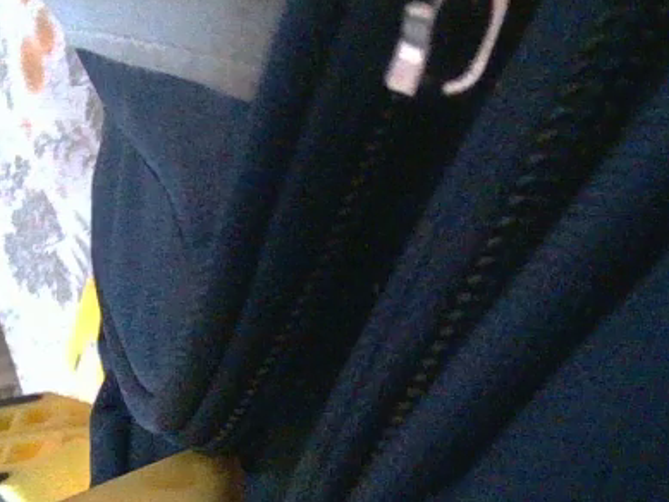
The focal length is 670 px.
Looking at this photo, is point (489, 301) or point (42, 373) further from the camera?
point (42, 373)

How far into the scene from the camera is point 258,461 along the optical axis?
8.5cm

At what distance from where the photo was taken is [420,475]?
64 mm

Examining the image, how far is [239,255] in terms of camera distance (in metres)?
0.075

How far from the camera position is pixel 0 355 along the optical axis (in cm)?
76.5

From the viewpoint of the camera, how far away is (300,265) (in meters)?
0.074

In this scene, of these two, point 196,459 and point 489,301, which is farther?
point 196,459

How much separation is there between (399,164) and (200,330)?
0.100ft

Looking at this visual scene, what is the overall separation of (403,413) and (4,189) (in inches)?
23.84

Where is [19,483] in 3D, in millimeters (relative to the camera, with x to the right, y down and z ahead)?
(-96, 71, 202)

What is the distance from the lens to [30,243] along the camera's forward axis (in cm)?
57.6

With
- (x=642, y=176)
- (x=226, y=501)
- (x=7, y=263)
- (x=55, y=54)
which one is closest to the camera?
(x=642, y=176)

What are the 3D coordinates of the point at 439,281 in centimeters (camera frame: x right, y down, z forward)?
(1.0, 0.3, 6.3)

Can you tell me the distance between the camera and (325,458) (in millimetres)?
73

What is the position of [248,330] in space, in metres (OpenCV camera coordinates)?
(-0.010, 0.009, 0.077)

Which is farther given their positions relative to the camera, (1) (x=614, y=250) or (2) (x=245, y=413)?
(2) (x=245, y=413)

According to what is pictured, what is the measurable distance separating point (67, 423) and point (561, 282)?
210 mm

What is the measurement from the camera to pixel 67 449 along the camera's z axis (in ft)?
0.707

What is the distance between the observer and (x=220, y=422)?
8.2 centimetres

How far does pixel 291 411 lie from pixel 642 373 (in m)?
0.043

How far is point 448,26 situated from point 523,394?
3.4 centimetres

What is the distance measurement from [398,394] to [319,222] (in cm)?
2.0

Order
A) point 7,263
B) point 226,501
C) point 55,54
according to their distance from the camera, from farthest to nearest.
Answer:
point 7,263, point 55,54, point 226,501
